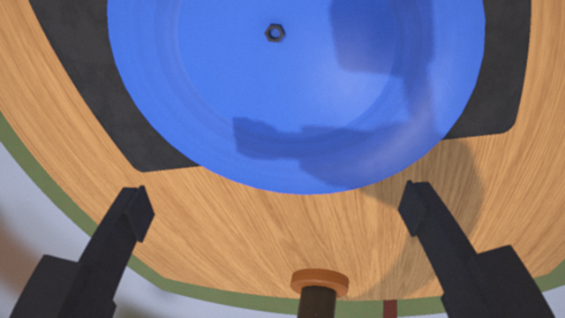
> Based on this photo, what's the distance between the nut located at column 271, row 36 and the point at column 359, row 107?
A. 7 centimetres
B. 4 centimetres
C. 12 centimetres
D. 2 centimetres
A.
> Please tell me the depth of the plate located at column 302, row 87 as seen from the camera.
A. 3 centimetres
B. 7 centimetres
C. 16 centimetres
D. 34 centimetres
C.
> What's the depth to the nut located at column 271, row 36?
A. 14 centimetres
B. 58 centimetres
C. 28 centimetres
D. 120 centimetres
A.
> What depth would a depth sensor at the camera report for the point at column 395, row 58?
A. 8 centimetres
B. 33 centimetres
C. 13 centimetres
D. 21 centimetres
C.
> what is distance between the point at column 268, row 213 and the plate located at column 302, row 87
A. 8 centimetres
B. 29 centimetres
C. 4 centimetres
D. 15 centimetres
D.
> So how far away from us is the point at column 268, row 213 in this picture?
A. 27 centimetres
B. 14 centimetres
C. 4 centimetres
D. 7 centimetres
A.
